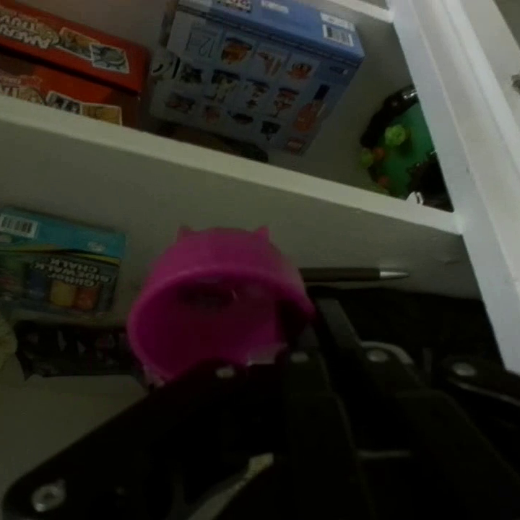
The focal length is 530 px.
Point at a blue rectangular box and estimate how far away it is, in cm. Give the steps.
Location: (258, 76)
Edges: (167, 42), (343, 92)
Size in the image = sqrt((343 - 167)^2 + (92 - 42)^2) = 183 px
Physical size: about 19.3 cm
Depth = focal length * physical size / size in the image = 530 * 19.3 / 183 = 55.9 cm
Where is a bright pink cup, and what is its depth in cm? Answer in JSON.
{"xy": [222, 302], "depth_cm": 18.6}
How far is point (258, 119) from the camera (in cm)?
60.2
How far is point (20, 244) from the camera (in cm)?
37.3
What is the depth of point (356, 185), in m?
0.735
